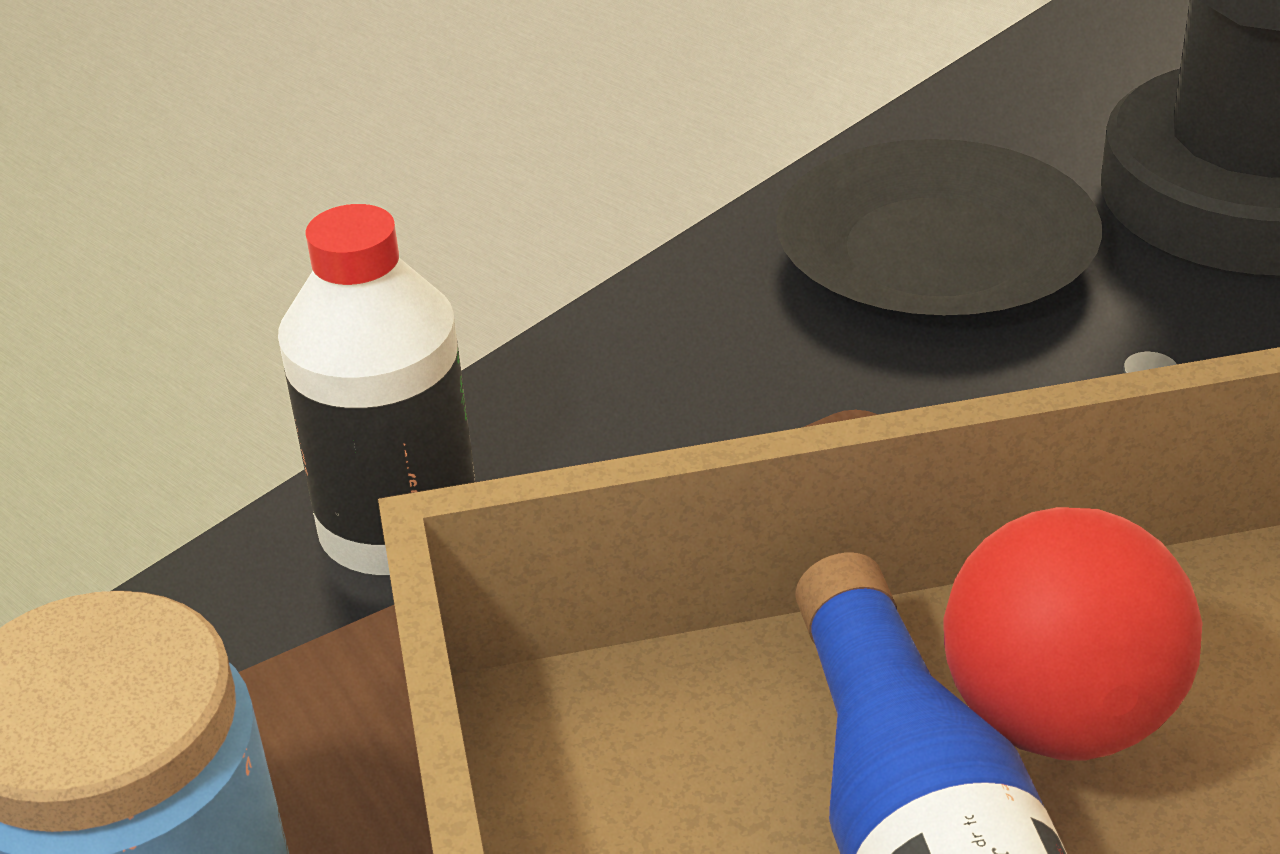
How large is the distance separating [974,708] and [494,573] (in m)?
0.17

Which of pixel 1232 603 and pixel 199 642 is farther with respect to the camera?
pixel 1232 603

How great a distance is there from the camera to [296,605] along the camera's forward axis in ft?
2.32

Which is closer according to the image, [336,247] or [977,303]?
[336,247]

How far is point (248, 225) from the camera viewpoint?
2432 mm

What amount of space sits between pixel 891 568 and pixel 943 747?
13.4cm

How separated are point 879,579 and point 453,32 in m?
2.28

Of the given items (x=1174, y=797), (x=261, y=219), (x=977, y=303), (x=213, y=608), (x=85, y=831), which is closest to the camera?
(x=85, y=831)

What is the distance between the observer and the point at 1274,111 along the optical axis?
816 millimetres

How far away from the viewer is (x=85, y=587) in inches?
75.87

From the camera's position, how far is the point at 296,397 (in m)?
0.68

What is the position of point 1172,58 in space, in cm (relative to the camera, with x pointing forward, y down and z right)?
(99.1, -18.6, 26.9)

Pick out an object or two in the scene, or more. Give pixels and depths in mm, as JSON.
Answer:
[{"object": "plate", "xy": [939, 227], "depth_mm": 873}]

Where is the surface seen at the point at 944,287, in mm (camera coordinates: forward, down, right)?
(837, -60, 130)

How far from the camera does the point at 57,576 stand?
6.370ft

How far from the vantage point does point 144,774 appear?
0.48 metres

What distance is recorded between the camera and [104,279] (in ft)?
7.72

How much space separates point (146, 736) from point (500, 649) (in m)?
0.20
